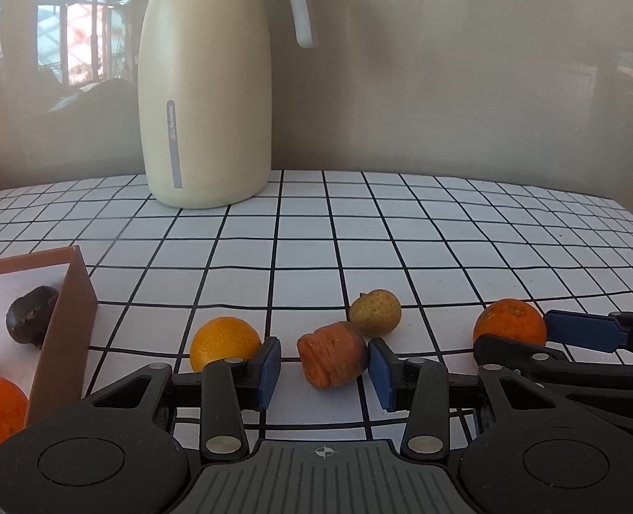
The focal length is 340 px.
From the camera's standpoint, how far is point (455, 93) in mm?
390

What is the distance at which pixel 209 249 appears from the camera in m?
0.260

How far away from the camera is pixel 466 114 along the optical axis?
40.5 cm

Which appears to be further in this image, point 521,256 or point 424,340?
point 521,256

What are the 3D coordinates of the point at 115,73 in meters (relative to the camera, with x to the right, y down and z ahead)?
(-0.267, -0.244, 0.353)

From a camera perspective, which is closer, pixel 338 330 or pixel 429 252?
pixel 338 330

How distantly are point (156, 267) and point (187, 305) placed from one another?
5.4 centimetres

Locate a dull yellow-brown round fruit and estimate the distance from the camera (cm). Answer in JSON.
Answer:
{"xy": [374, 313], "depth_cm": 17.8}

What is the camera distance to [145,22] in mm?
232

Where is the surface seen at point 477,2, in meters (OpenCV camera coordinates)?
(0.205, -0.331, 0.319)

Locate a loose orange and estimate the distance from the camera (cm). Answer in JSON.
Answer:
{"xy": [224, 343], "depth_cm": 14.6}

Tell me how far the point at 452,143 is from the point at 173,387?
1.479 feet

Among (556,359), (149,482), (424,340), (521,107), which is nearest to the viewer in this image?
(149,482)

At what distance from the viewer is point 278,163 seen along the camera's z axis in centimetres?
43.5

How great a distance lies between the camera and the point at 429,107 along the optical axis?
401mm

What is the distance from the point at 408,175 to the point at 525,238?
0.169 metres

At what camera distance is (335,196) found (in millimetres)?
348

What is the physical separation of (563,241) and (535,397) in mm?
313

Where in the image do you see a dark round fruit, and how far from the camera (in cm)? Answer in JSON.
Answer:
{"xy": [31, 320], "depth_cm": 14.3}

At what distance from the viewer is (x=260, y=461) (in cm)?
5.6

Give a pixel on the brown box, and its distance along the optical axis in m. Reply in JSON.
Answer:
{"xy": [65, 341], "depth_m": 0.135}
